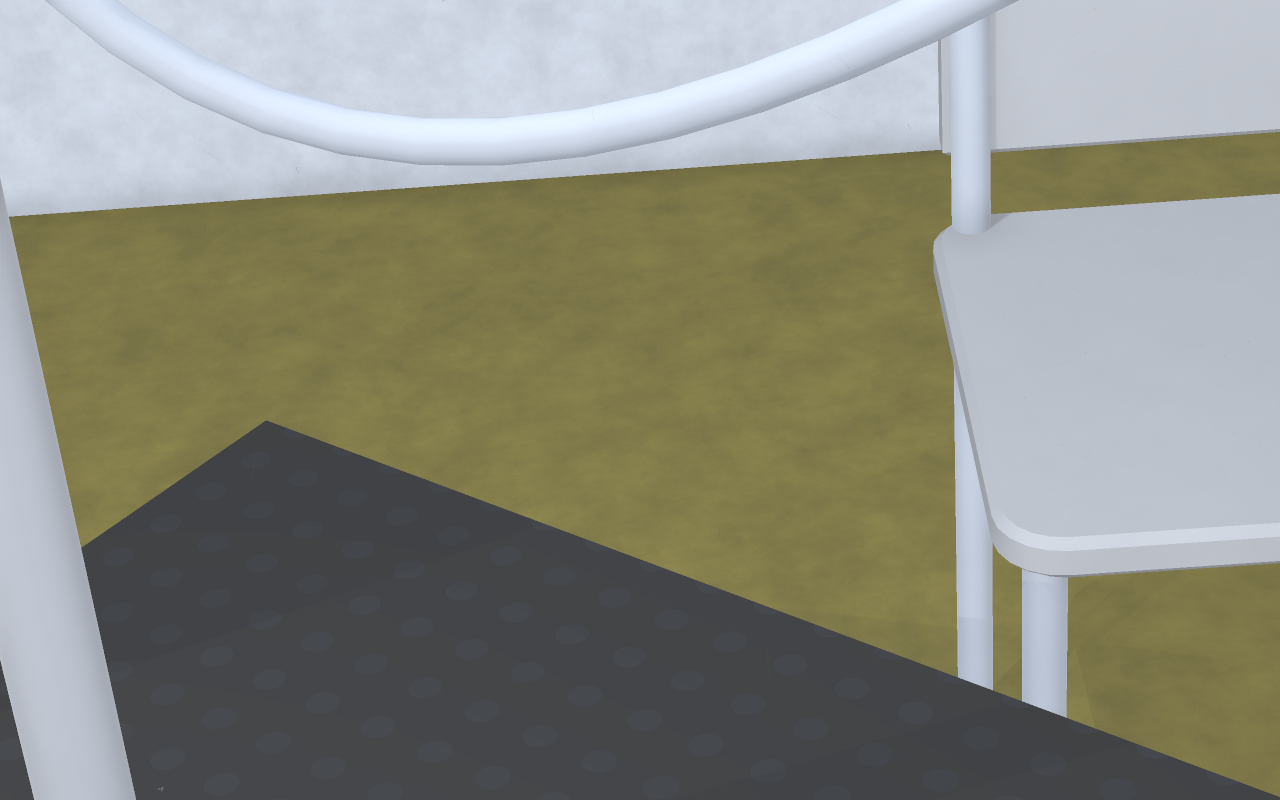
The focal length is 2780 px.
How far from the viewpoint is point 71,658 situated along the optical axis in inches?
29.38

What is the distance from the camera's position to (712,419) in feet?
8.744

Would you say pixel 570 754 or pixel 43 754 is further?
pixel 570 754

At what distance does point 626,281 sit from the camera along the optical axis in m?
2.902

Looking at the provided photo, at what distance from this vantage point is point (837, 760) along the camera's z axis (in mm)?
892

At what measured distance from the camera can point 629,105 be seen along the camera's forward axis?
0.595 metres

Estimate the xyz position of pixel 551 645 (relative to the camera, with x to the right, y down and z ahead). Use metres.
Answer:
(-0.030, 0.084, 0.955)

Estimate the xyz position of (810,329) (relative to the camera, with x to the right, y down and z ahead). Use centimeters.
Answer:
(17.1, -7.1, 279.3)

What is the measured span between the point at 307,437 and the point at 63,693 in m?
0.336

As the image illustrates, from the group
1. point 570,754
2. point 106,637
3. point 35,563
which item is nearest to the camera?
point 35,563

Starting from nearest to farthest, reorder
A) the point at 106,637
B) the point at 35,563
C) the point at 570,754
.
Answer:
the point at 35,563, the point at 570,754, the point at 106,637

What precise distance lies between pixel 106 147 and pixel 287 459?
208.9 centimetres

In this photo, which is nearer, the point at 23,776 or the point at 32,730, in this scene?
the point at 32,730

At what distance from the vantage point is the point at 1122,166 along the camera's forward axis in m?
3.038

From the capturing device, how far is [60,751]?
2.492ft

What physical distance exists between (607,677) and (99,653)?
22.8 centimetres

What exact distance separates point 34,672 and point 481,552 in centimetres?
28.1

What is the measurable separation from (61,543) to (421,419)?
197.3cm

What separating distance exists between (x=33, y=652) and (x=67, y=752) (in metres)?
0.035

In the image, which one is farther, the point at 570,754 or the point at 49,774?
the point at 570,754

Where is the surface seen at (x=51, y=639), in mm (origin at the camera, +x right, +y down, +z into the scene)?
(-157, 64, 740)

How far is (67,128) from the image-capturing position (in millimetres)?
3069

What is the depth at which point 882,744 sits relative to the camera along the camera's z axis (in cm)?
89.8
